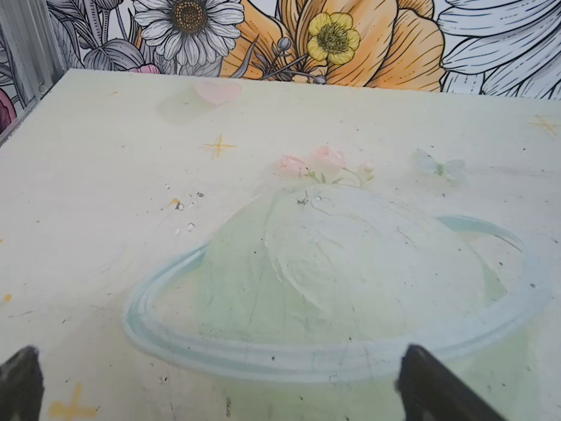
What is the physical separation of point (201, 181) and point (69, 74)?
244 mm

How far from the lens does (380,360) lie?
0.228 metres

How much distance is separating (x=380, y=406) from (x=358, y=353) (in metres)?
0.026

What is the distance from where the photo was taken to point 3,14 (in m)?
0.349

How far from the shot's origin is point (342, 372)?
0.221 metres

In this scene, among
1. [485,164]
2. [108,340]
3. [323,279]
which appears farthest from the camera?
[485,164]

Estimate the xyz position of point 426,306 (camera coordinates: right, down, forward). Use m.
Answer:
(0.088, 0.054, 0.256)

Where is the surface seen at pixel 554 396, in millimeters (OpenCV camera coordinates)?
(140, 88, 230)

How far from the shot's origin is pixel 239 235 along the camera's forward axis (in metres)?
0.275

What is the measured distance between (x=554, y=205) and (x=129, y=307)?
33.4 cm

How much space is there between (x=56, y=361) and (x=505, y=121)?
17.53 inches

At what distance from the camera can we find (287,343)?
226 mm

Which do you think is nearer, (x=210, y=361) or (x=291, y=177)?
(x=210, y=361)

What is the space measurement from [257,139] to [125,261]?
6.52 inches

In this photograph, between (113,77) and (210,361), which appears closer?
(210,361)

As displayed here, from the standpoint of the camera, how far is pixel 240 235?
0.275 m

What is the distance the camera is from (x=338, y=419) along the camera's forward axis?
0.205 metres

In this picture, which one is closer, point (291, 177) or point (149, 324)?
point (149, 324)

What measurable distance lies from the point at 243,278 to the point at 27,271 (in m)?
0.148

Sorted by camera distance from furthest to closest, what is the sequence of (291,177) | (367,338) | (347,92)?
(347,92), (291,177), (367,338)

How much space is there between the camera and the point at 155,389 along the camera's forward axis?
20.0cm

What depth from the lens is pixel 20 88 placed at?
40.1cm

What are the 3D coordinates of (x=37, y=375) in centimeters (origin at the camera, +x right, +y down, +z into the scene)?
(-6.2, 3.9, 8.9)
